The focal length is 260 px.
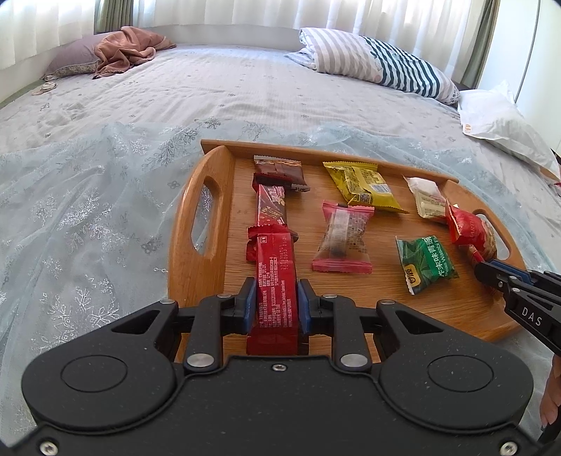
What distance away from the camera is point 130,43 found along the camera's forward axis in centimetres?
80.1

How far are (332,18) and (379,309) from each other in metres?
1.641

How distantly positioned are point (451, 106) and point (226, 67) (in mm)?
1203

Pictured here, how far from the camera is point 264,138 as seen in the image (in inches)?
11.95

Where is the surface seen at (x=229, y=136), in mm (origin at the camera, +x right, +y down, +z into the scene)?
(-58, -98, 290)

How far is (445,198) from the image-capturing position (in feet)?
0.967

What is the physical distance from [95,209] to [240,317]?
0.199 meters

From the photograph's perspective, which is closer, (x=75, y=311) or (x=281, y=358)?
(x=281, y=358)

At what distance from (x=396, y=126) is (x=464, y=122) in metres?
0.606

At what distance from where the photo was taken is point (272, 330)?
0.132 m

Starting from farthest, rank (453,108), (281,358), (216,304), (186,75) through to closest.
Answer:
(453,108)
(186,75)
(216,304)
(281,358)

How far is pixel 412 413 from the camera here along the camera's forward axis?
3.8 cm

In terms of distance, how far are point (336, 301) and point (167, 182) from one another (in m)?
0.212

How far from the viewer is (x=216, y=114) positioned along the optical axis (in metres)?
0.409

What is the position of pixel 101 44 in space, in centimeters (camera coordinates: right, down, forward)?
(-69.3, -68.6, 65.8)

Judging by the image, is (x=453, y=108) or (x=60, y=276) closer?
(x=60, y=276)

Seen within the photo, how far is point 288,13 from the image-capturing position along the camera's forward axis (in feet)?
3.765

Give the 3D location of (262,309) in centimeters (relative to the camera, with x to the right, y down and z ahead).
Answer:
(-1.0, 4.9, 13.9)

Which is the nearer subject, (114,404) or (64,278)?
(114,404)

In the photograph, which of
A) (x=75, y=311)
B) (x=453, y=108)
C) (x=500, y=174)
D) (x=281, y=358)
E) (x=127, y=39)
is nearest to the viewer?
(x=281, y=358)

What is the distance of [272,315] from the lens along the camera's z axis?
5.38 inches

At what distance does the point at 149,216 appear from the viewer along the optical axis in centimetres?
20.0

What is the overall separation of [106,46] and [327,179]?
100.7 cm
